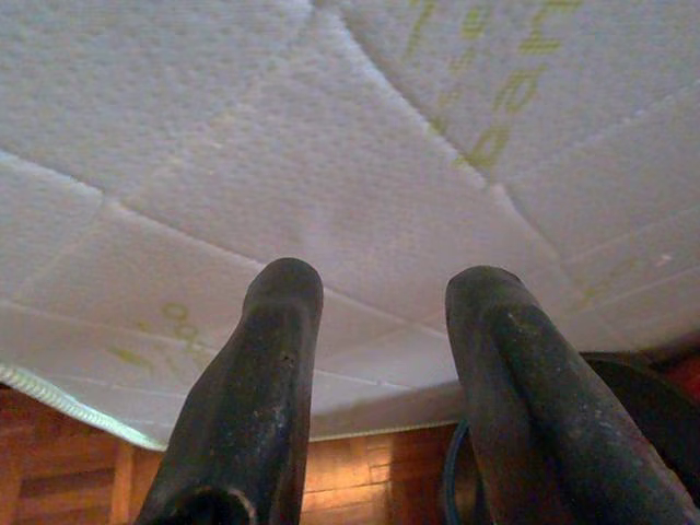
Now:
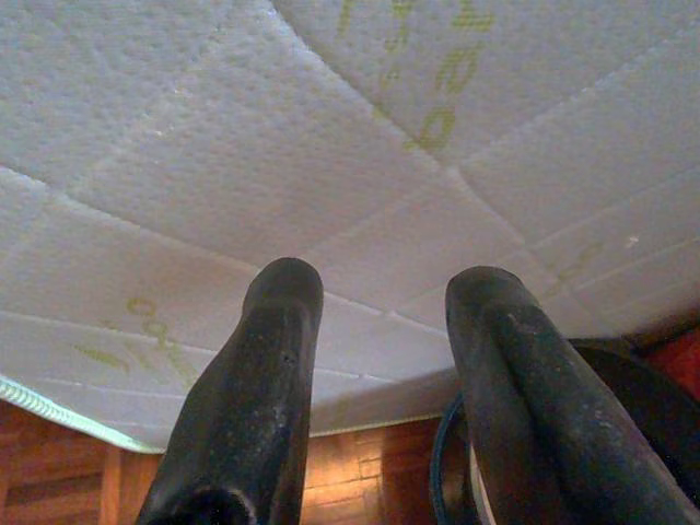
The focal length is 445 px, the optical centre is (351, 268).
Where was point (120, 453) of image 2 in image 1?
[134, 450]
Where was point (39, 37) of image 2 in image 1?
[116, 53]
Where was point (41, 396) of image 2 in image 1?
[66, 394]
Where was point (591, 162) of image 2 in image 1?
[635, 182]
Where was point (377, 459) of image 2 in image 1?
[388, 465]
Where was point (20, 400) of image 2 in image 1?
[45, 397]
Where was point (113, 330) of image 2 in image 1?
[144, 333]
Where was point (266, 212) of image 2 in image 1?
[310, 223]
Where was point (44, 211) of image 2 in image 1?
[95, 217]
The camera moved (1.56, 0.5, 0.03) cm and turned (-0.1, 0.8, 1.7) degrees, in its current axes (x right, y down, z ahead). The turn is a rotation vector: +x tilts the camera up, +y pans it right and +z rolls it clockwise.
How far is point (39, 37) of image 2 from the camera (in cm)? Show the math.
Same point in image 1: (116, 53)
Lens distortion: small
Corrected for the turn = (116, 53) rotated by (0.1, -0.8, -1.7) degrees = (101, 58)
Disparity in x = 101 - 39 = 62 px
Pixels from centre = 101 - 351 = -250 px
Depth = (focal length * move right - pixels from centre * move ahead) / disparity = (445 * 1.56 - (-250) * 0.03) / 62 = (694.2 - (-7.5)) / 62 = 701.7 / 62 = 11.3 cm
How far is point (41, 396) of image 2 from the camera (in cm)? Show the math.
Same point in image 1: (66, 394)
Lens distortion: small
Corrected for the turn = (66, 394) rotated by (0.1, -0.8, -1.7) degrees = (61, 403)
Disparity in x = 61 - 41 = 20 px
Pixels from centre = 61 - 351 = -290 px
Depth = (focal length * move right - pixels from centre * move ahead) / disparity = (445 * 1.56 - (-290) * 0.03) / 20 = (694.2 - (-8.7)) / 20 = 702.9 / 20 = 35.1 cm
